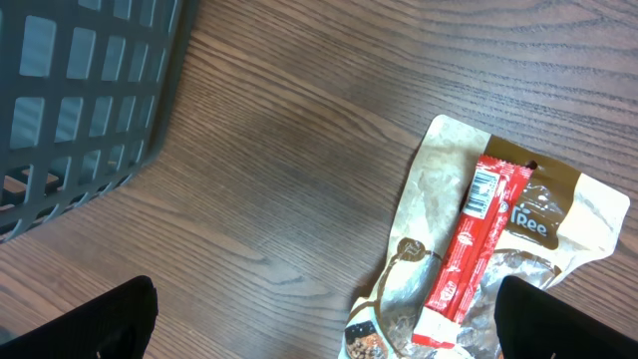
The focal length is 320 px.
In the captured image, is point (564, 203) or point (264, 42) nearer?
point (564, 203)

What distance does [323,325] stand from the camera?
31.2cm

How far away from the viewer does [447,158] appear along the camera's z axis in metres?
0.25

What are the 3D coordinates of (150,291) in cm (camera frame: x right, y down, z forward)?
(-5.0, 3.3, 9.5)

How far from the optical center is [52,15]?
0.14 metres

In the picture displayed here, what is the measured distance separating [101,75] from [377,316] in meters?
0.27

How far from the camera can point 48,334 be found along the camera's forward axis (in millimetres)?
63

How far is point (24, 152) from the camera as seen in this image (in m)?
0.15

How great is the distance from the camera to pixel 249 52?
0.883 ft

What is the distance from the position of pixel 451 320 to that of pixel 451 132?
0.475ft

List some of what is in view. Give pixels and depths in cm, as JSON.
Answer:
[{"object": "snack pouch", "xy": [489, 248], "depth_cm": 22.7}]

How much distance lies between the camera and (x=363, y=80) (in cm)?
25.7

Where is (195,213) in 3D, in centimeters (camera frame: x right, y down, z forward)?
(-12.0, 3.2, 31.3)

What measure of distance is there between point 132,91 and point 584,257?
1.117ft

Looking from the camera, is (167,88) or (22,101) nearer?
(22,101)

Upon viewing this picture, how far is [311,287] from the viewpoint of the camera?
1.003 feet

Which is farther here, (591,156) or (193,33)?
(193,33)

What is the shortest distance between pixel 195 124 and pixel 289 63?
10.2 centimetres
